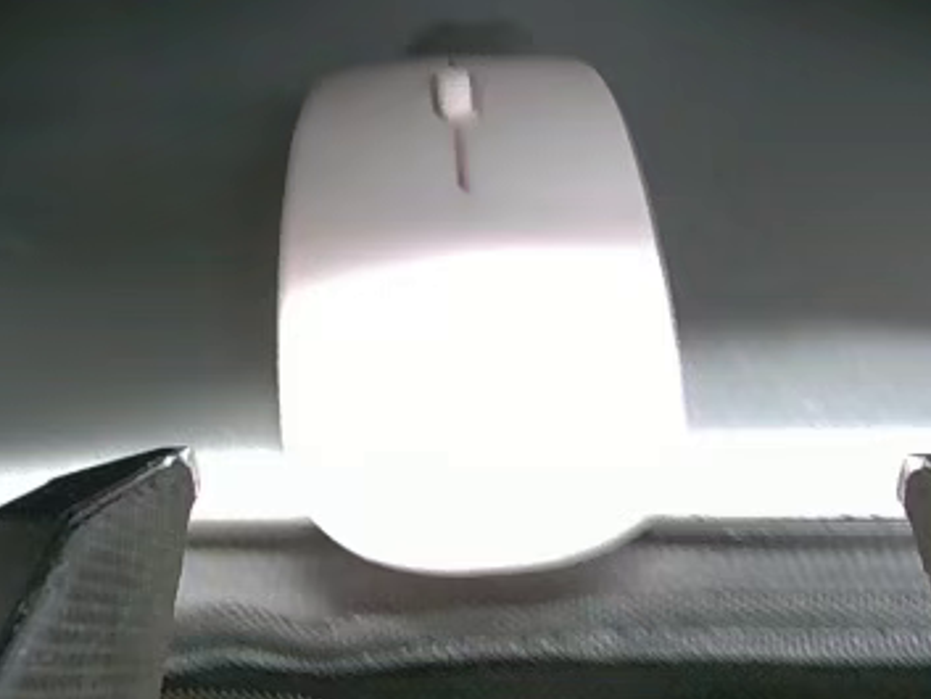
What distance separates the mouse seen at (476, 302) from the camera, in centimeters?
13 cm
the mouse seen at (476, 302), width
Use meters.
0.05 m
